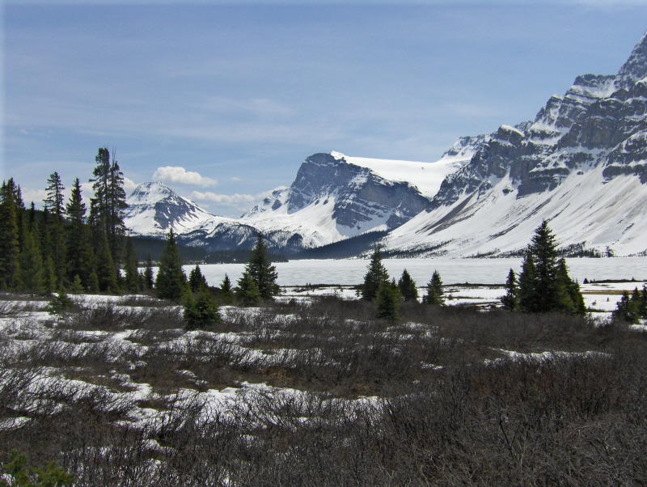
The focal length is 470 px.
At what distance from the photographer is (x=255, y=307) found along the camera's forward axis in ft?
93.3

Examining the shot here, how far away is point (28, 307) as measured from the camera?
773 inches

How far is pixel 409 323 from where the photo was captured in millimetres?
24359

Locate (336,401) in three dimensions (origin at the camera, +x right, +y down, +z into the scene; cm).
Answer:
(27, 315, 935)

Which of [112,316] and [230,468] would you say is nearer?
[230,468]

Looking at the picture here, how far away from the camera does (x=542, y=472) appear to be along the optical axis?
16.2ft

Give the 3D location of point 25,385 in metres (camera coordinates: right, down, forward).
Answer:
(-5.10, 2.43, 8.05)

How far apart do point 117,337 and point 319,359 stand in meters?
6.37

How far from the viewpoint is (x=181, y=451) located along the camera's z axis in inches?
245

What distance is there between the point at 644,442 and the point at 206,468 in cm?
507

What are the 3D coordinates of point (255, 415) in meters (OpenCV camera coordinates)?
(-1.15, 2.90, 7.93)

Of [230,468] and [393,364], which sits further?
[393,364]

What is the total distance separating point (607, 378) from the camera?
9078 mm

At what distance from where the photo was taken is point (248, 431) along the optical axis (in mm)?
7273

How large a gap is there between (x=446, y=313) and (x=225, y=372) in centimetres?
2263

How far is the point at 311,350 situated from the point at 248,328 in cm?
521

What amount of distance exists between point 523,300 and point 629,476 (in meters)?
31.0

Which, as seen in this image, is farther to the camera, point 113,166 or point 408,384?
point 113,166

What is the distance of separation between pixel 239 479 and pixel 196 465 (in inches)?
29.3

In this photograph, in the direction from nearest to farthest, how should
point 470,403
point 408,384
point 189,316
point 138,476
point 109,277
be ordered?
1. point 138,476
2. point 470,403
3. point 408,384
4. point 189,316
5. point 109,277

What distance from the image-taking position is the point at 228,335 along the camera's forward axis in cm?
1631

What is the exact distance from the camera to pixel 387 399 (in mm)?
8617

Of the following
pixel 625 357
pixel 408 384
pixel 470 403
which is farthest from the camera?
pixel 625 357
